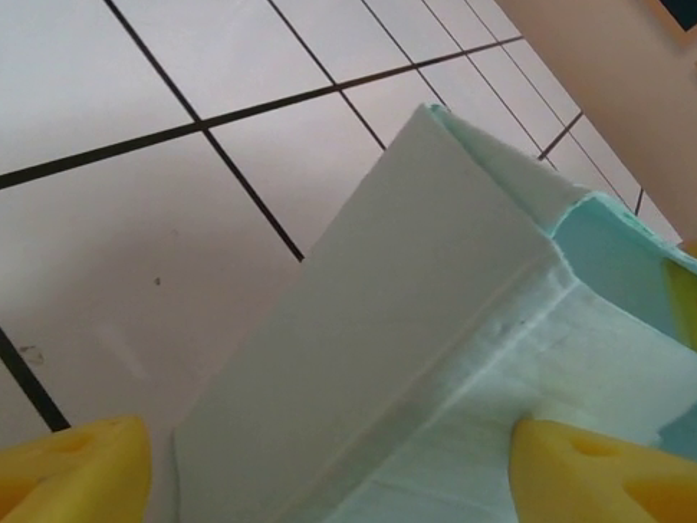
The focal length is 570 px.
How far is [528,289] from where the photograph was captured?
0.07 m

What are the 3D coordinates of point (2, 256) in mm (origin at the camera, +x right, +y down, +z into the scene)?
(-85, -1, 134)

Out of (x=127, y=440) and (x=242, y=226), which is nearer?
(x=127, y=440)

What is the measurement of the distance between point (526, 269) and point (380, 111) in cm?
24.1

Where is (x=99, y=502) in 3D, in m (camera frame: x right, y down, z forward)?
(-0.033, 0.032, 0.075)

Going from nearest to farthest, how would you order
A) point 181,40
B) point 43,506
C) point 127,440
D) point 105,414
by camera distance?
point 43,506 → point 127,440 → point 105,414 → point 181,40

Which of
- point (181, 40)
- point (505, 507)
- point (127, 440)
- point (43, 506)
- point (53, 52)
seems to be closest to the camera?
point (43, 506)

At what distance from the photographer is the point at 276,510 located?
9.6 centimetres

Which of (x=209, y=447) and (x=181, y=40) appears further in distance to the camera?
(x=181, y=40)

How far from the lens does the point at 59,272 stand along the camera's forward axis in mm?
142

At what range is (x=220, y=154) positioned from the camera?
0.666 ft

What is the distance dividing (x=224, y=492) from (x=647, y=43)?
0.65 metres

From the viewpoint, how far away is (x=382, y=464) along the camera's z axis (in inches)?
3.37

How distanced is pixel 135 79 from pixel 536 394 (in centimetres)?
16.9

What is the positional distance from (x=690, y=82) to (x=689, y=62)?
0.02 meters

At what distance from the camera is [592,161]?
0.52m

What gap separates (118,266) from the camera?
15.4 centimetres

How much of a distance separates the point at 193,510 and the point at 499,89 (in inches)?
16.05

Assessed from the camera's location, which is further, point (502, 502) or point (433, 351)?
point (502, 502)

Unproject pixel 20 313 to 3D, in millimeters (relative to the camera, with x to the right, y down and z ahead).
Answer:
(-78, 12, 131)

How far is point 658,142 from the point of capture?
620 mm

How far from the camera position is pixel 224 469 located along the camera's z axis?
0.12 meters
